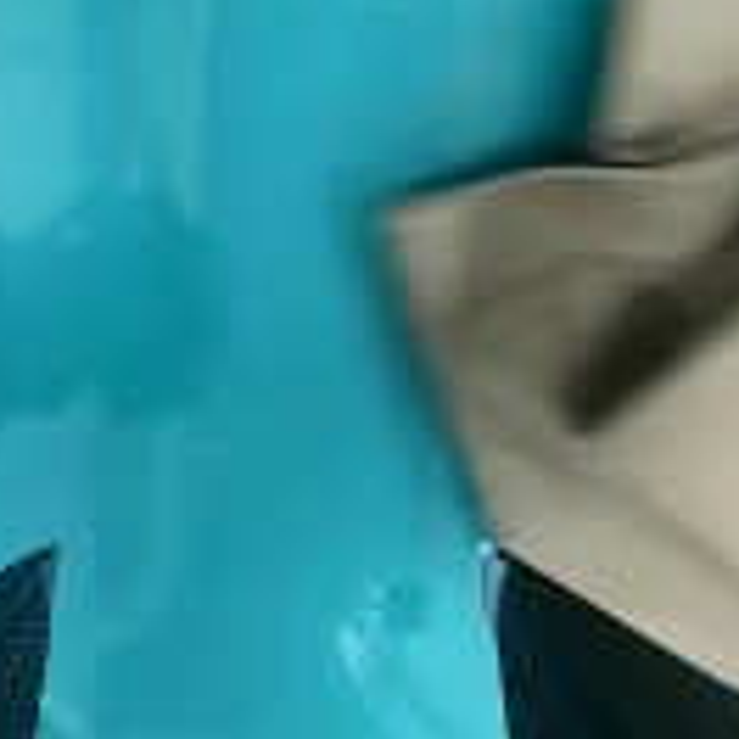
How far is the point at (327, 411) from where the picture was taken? 9.6 inches or so.
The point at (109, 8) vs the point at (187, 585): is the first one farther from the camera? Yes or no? No.
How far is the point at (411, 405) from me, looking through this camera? Depth: 9.8 inches.
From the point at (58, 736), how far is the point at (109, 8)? They're about 5.1 inches apart.
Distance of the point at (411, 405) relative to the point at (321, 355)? About 0.8 inches.
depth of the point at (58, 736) It's 9.6 inches away.
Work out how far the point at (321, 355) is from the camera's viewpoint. Somewhere near 9.5 inches.
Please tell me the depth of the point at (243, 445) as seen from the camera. Its depth is about 9.5 inches.
